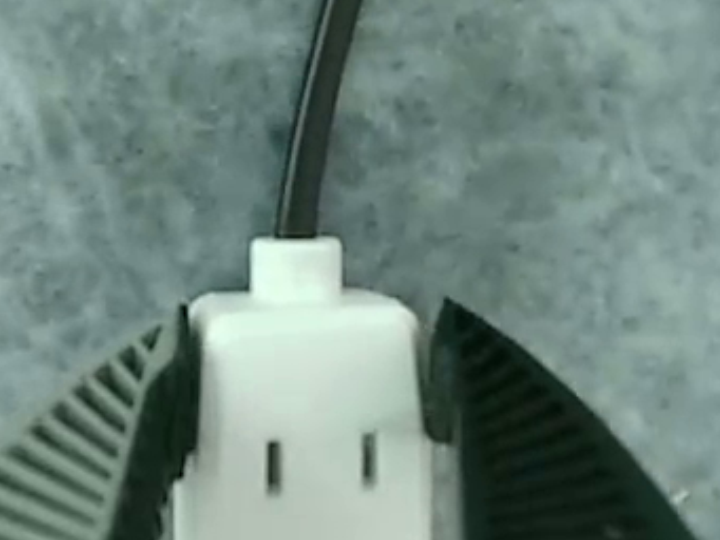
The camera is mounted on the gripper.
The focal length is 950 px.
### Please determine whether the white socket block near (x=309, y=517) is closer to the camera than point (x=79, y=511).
no

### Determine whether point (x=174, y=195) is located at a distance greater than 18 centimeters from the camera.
no

